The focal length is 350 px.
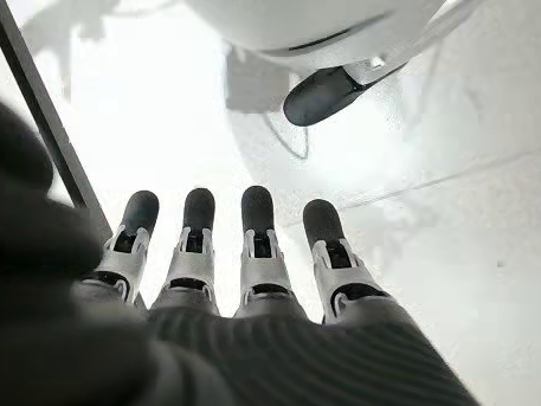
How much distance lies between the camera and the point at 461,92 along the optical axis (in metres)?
0.498

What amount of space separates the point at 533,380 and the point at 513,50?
1.513 feet

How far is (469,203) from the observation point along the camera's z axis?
544 mm

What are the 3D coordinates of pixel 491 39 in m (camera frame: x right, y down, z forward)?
(0.258, -0.195, 0.481)

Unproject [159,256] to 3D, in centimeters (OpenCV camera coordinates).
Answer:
(-13.6, 6.5, 41.8)

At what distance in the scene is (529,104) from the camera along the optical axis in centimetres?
50.9

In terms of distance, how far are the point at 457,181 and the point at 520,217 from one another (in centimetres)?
9.5

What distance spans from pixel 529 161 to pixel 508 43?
15.2cm

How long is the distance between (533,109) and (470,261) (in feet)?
0.692

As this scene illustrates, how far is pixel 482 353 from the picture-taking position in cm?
59.9

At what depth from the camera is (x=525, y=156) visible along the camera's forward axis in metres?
0.525

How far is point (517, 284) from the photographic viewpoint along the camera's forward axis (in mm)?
565

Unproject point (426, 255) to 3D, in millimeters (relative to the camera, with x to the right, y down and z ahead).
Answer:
(219, 75, 558)

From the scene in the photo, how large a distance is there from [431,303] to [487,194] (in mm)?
175

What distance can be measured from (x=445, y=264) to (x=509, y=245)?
0.269 ft

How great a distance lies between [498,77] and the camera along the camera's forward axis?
0.498m

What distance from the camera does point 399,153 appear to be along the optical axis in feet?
1.670

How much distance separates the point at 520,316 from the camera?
1.875 ft
